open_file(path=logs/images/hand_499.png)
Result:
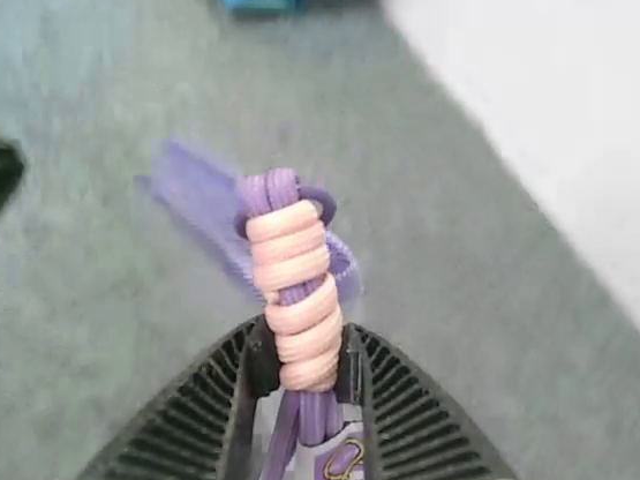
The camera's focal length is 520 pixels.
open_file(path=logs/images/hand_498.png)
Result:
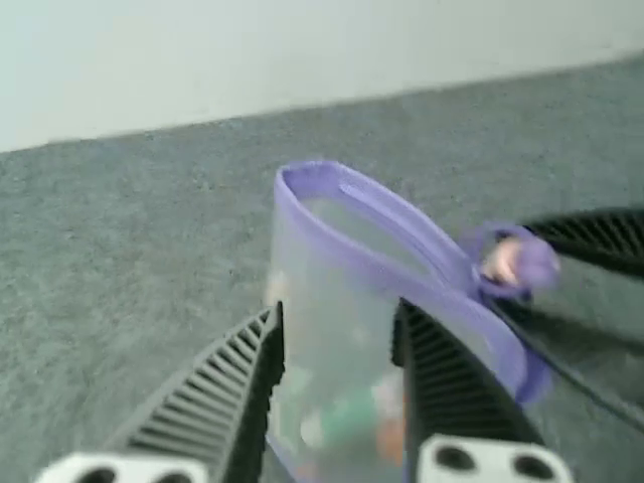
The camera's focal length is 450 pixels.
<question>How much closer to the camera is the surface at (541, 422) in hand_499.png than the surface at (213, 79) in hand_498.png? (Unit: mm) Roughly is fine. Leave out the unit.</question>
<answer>94</answer>
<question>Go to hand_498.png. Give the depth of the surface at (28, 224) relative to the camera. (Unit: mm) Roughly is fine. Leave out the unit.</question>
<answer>415</answer>
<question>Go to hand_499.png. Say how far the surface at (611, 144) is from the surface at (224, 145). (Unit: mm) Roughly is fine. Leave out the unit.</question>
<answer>320</answer>
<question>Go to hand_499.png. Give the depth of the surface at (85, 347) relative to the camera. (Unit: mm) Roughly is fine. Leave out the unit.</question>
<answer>345</answer>
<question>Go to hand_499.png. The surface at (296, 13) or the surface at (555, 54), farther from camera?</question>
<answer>surface at (296, 13)</answer>
